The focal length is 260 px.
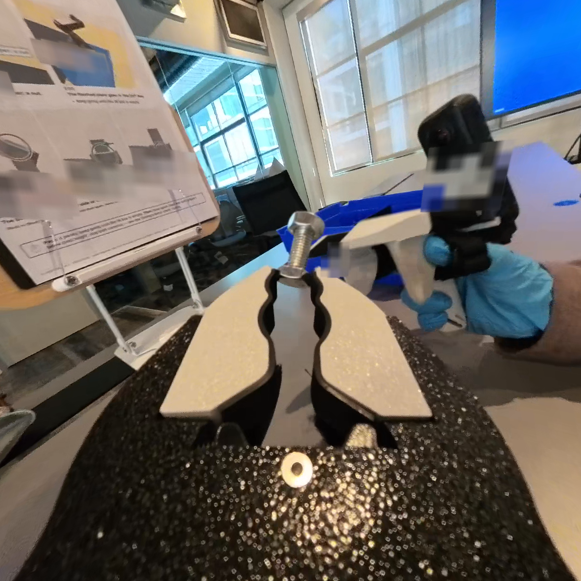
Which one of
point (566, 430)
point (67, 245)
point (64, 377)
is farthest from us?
point (64, 377)

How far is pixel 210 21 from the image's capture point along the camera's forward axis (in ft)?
9.400

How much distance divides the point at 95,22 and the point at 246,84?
518.6 cm

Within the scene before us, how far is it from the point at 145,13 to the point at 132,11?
0.130m

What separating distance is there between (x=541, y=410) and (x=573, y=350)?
0.051 m

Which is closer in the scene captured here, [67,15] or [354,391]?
[354,391]

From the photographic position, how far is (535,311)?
7.36 inches

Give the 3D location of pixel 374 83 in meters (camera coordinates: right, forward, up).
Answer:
(1.144, 3.463, 2.799)

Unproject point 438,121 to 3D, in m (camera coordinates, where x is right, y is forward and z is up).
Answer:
(0.120, 0.207, 0.137)

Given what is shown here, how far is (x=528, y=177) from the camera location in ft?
2.440

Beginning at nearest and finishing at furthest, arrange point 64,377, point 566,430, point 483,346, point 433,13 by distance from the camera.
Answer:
1. point 566,430
2. point 483,346
3. point 64,377
4. point 433,13

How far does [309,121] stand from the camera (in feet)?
13.447

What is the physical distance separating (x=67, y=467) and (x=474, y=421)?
1.200 feet

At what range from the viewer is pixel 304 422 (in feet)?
0.758

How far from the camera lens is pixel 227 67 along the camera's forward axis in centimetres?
420.3

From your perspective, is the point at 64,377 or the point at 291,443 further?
the point at 64,377

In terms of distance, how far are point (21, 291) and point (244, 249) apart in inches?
138.02

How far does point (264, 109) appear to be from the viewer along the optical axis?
4.481 meters

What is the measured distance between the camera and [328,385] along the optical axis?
0.230 ft

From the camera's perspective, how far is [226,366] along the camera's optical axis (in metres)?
0.075

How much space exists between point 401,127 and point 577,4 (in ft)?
6.620

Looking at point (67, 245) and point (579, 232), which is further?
point (579, 232)

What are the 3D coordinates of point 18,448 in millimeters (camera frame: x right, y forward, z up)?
(-320, 311, -187)
